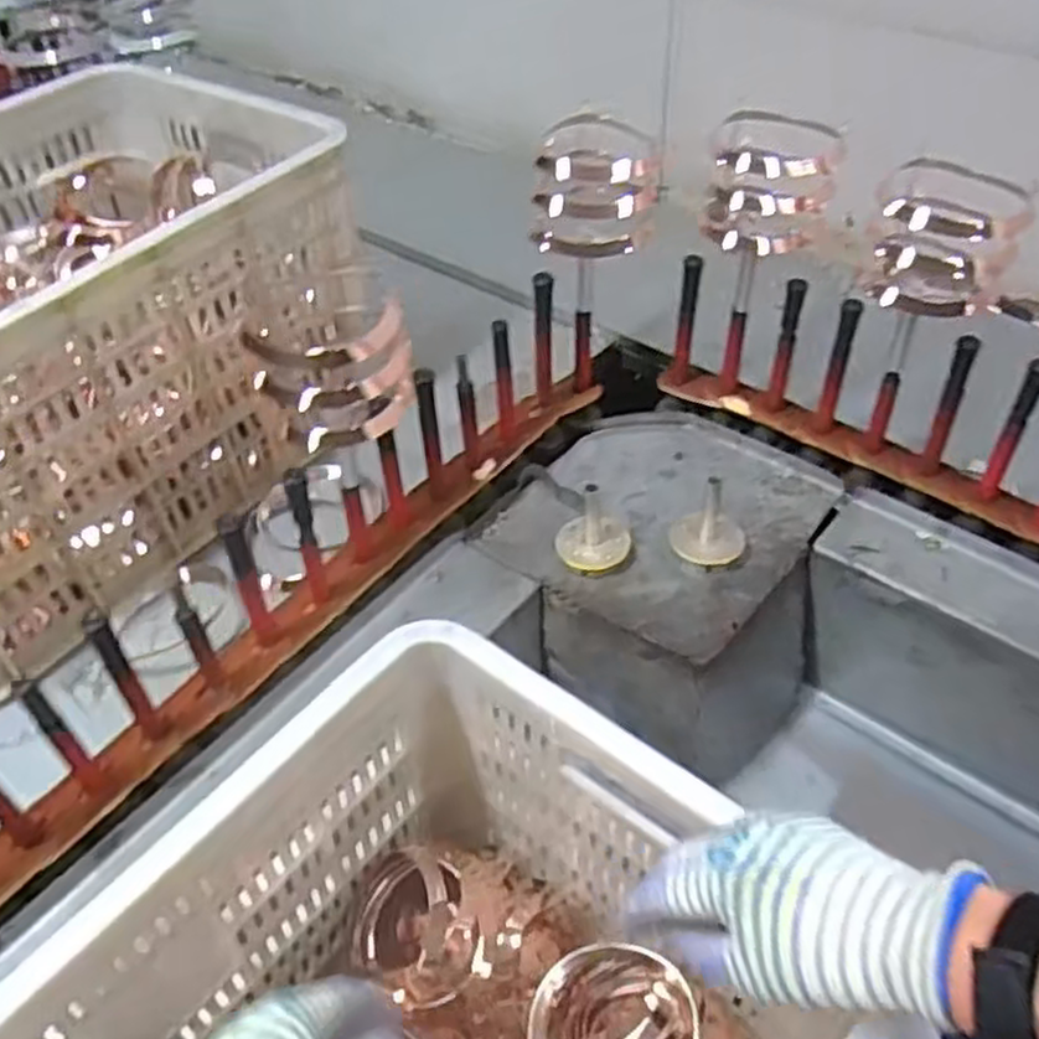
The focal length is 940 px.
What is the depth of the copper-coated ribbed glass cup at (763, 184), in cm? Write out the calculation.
Opposite edges: (785, 116), (756, 257)
Actual size ≈ 12.2 cm
Apparent size = √((785 − 756)² + (257 − 116)²) = 144 px
Depth = focal length × actual size / apparent size = 940 × 12.2 / 144 = 79.6 cm
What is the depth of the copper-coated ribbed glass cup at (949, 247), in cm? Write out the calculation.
Opposite edges: (879, 189), (1030, 226)
Actual size ≈ 12.0 cm
Apparent size = √((1030 − 879)² + (226 − 189)²) = 155 px
Depth = focal length × actual size / apparent size = 940 × 12.0 / 155 = 72.8 cm
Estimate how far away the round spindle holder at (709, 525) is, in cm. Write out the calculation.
Opposite edges: (707, 478), (741, 556)
Actual size ≈ 7.2 cm
Apparent size = √((741 − 707)² + (556 − 478)²) = 85 px
Depth = focal length × actual size / apparent size = 940 × 7.2 / 85 = 79.6 cm
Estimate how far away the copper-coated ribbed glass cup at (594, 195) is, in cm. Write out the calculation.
Opposite edges: (592, 112), (592, 260)
Actual size ≈ 13.2 cm
Apparent size = 260 − 112 = 148 px
Depth = focal length × actual size / apparent size = 940 × 13.2 / 148 = 83.8 cm
